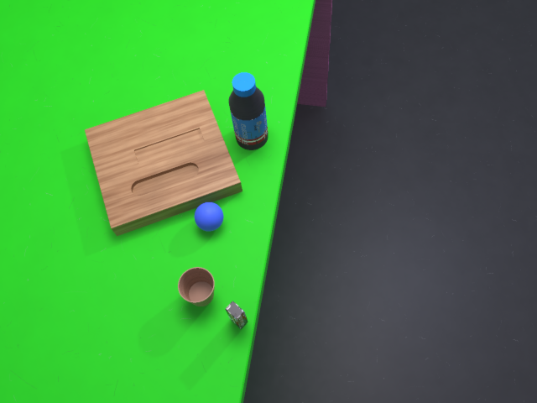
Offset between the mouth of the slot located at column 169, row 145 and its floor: 0.003 m
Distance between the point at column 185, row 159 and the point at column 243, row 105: 0.123 m
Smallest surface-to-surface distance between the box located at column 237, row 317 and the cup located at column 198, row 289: 0.028 m
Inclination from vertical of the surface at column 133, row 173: 90°
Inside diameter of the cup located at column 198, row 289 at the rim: 0.044 m
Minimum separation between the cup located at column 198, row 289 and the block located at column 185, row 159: 0.102 m
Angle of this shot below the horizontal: 64°
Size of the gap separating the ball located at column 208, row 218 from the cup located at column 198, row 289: 0.063 m
